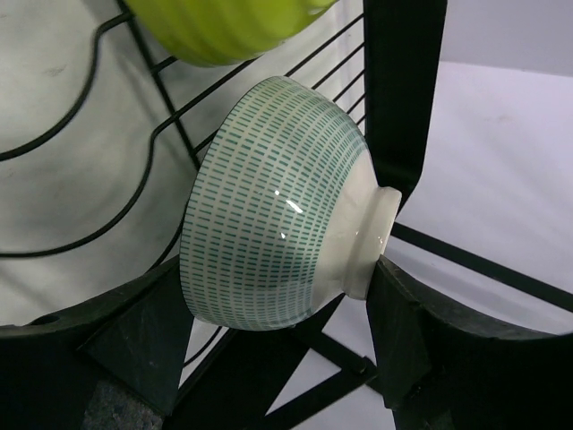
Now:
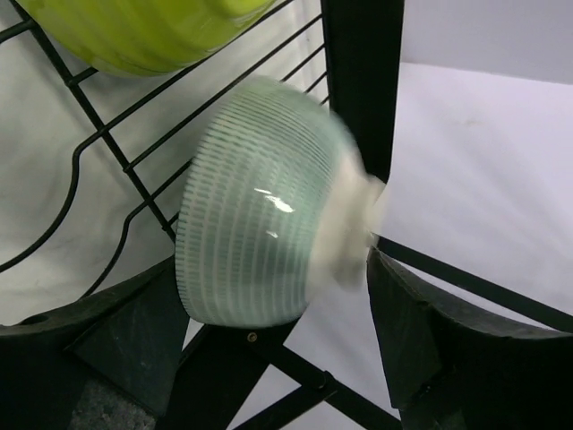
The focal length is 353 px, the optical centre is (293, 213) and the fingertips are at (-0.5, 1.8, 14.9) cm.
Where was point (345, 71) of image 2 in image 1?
[382, 69]
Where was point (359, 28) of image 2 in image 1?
[400, 26]
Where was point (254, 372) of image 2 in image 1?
[295, 356]
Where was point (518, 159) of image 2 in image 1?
[549, 154]
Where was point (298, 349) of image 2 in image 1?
[337, 336]
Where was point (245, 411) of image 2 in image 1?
[288, 393]
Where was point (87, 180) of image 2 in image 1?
[155, 164]
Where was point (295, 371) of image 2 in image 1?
[335, 356]
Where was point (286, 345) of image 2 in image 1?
[325, 332]
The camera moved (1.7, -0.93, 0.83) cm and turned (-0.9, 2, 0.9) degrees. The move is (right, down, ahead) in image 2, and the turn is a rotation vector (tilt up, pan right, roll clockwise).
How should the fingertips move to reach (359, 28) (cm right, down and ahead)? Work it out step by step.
In image 1: (400, 26)
Lens distortion: small
Corrected for the turn = (400, 26) rotated by (0.9, -2, -0.9) degrees = (385, 19)
Disparity in x = 385 - 359 = 26 px
Pixels from centre = 385 - 293 = 92 px
Depth = (focal length * move right - pixels from centre * move ahead) / disparity = (353 * 1.7 - 92 * 0.83) / 26 = (600.1 - 76.36) / 26 = 523.74 / 26 = 20.1 cm
Right of the camera = (x - centre x) * depth / focal length = (359 - 293) * 20.1 / 353 = 3.8 cm
Down from the camera = (y - centre y) * depth / focal length = (28 - 213) * 20.1 / 353 = -10.5 cm
From the fingertips = (right, down, depth) - fingertips = (3.8, -10.5, 20.1) - (-0.5, 1.8, 14.9) = (4.3, -12.3, 5.2) cm
Between the fingers? no
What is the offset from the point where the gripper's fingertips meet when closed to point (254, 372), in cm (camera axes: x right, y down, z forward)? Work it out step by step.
In image 1: (295, 356)
Lens distortion: small
Corrected for the turn = (295, 356) rotated by (0.9, -2, -0.9) degrees = (285, 350)
Disparity in x = 285 - 254 = 31 px
Pixels from centre = 285 - 293 = -8 px
Depth = (focal length * move right - pixels from centre * move ahead) / disparity = (353 * 1.7 - (-8) * 0.83) / 31 = (600.1 - (-6.64)) / 31 = 606.74 / 31 = 19.6 cm
Right of the camera = (x - centre x) * depth / focal length = (254 - 293) * 19.6 / 353 = -2.2 cm
Down from the camera = (y - centre y) * depth / focal length = (372 - 213) * 19.6 / 353 = 8.8 cm
From the fingertips = (right, down, depth) - fingertips = (-2.2, 8.8, 19.6) - (-0.5, 1.8, 14.9) = (-1.7, 7.0, 4.7) cm
Between the fingers? no
